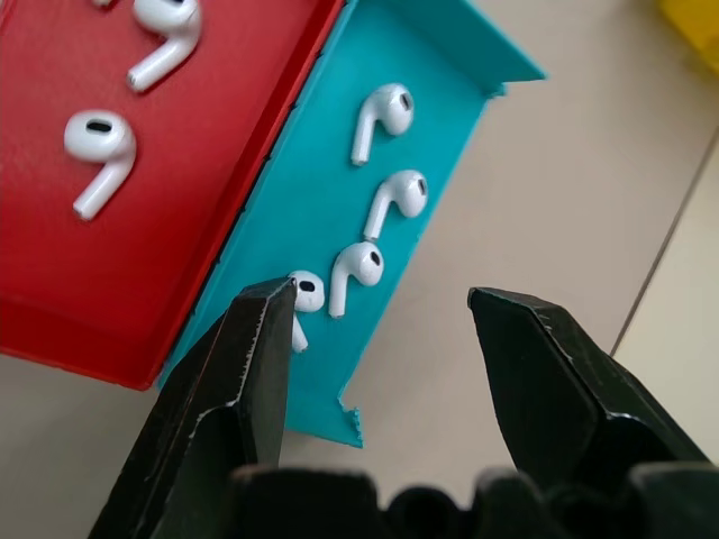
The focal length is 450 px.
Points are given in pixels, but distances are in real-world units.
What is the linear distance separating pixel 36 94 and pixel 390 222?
114mm

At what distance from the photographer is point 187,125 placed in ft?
0.44

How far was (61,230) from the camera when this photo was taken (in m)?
0.13

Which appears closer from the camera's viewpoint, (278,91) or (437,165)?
(278,91)

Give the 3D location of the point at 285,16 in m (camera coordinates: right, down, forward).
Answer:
(-0.022, -0.079, 0.140)

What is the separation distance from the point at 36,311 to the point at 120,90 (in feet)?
0.22

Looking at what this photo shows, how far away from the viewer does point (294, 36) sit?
142 mm

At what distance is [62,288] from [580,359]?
0.13 metres

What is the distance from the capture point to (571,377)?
0.217ft

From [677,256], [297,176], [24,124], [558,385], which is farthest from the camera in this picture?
[677,256]

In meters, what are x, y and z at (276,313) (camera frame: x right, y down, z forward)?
(-0.015, 0.009, 0.085)

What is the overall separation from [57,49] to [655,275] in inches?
10.92

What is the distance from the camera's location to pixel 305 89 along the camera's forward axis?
0.12 metres

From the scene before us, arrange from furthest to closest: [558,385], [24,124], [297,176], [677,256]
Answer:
[677,256] → [297,176] → [24,124] → [558,385]

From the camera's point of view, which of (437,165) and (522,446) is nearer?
(522,446)

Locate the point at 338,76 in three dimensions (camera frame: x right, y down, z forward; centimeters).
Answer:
(-0.5, -6.4, 15.0)

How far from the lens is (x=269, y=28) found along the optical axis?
0.14 metres

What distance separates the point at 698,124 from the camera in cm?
23.2

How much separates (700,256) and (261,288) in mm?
264

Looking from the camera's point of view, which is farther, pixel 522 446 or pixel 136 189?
pixel 136 189

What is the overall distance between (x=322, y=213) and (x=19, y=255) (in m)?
0.09

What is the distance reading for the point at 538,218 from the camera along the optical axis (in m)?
0.20

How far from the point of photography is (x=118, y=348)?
0.428 feet
